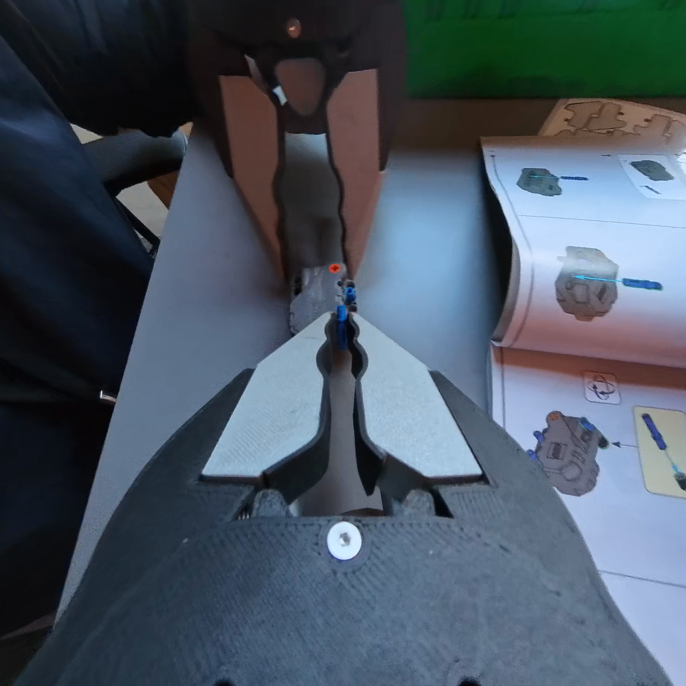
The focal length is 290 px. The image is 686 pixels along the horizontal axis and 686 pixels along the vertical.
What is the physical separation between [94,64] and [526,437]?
402 mm

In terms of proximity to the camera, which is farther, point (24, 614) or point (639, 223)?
point (24, 614)

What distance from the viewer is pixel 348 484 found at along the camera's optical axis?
14.8 centimetres

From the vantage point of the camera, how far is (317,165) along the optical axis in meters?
0.235

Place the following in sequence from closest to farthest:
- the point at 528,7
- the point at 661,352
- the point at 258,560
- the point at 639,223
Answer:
the point at 258,560, the point at 661,352, the point at 639,223, the point at 528,7

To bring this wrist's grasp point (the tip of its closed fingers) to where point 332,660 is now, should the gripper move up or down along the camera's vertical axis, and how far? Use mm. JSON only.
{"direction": "down", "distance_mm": 56}

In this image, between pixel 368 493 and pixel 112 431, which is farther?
pixel 112 431

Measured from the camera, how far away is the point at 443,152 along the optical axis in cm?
22.6

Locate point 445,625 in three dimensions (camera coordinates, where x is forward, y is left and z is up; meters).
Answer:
(0.041, -0.015, -0.040)

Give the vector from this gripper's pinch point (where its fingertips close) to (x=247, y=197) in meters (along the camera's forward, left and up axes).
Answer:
(0.002, 0.051, 0.064)

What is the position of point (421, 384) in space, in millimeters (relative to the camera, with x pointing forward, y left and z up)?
(90, -24, -13)

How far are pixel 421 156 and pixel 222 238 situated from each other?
168 millimetres

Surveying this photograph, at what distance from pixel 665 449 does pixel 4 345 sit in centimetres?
35.6

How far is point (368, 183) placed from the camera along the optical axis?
0.152 metres

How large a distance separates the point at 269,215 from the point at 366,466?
0.141 metres

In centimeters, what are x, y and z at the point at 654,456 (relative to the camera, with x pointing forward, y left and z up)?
(13.7, -14.8, -5.4)

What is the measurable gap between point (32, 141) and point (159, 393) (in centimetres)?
17.7

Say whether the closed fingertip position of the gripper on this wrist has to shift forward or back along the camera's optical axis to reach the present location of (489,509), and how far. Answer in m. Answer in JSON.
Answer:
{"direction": "back", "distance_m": 0.094}

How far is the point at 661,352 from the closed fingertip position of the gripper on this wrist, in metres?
0.151

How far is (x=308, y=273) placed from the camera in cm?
17.0

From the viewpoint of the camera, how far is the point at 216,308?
19.5 centimetres

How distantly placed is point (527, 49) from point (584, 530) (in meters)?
0.306

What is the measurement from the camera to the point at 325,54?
5.02 inches

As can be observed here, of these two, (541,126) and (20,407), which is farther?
(541,126)

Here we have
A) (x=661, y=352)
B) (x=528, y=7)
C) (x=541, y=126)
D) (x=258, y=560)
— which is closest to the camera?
(x=258, y=560)

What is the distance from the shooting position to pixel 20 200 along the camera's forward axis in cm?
17.6

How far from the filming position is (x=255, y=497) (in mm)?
61
